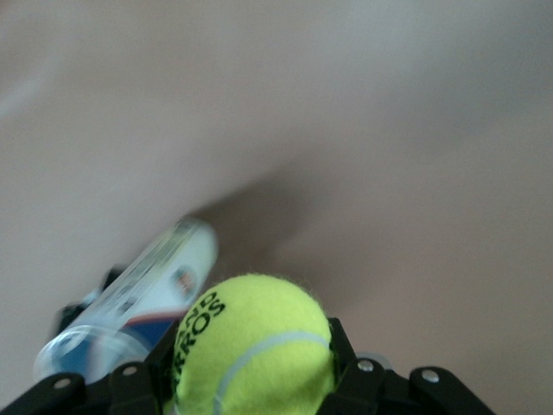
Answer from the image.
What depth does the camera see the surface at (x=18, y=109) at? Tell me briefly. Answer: Roughly 376 mm from the viewpoint.
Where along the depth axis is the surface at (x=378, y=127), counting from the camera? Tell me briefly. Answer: It's 361 mm away.
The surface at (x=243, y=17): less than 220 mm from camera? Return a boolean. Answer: False
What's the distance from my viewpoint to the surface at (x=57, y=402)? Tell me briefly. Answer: Estimated at 95 mm.
